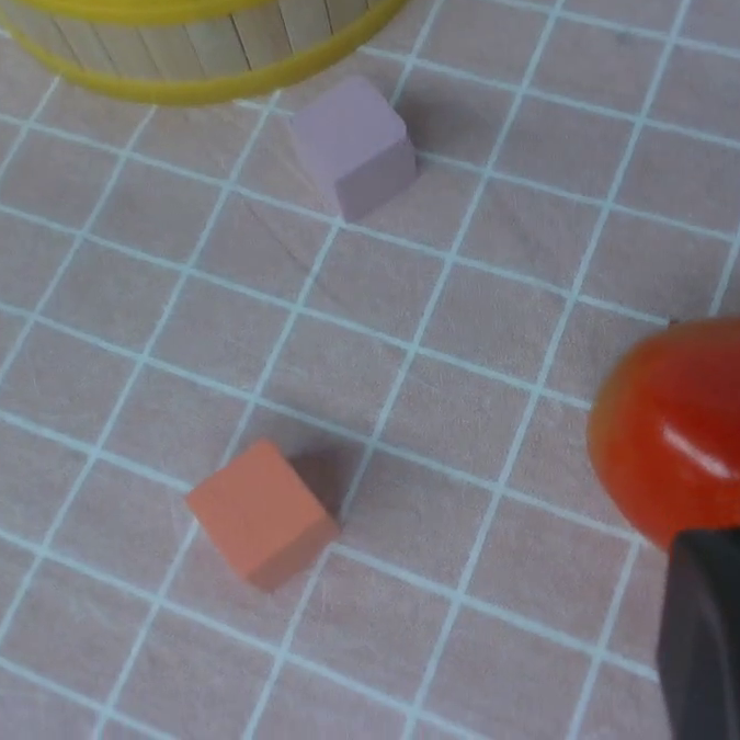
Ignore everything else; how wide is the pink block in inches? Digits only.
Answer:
1.6
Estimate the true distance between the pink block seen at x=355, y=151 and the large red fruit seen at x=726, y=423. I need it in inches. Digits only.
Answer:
6.5
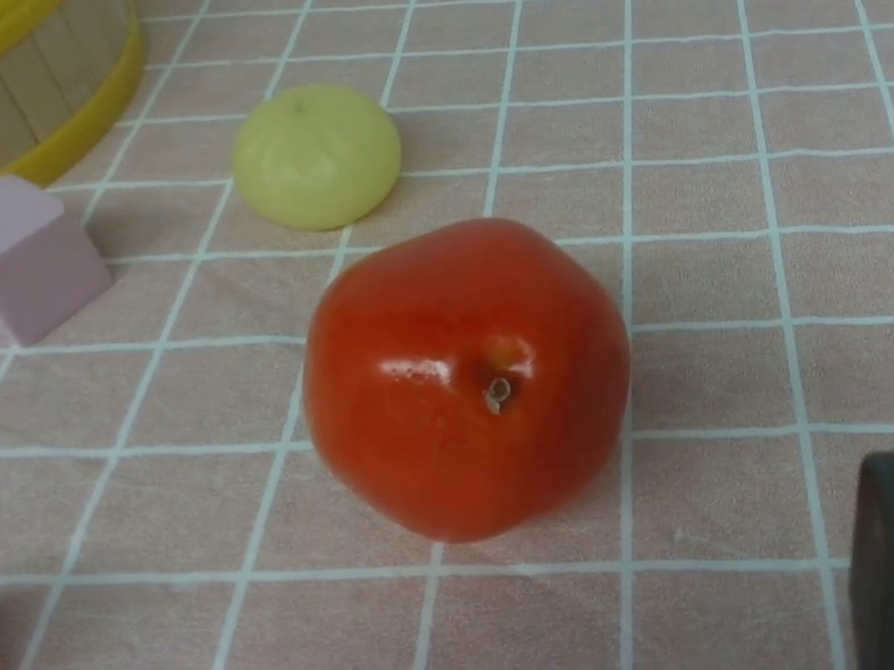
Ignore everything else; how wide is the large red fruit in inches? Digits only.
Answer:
3.0
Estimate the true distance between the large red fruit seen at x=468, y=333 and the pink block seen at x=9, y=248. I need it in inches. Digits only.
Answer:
6.8
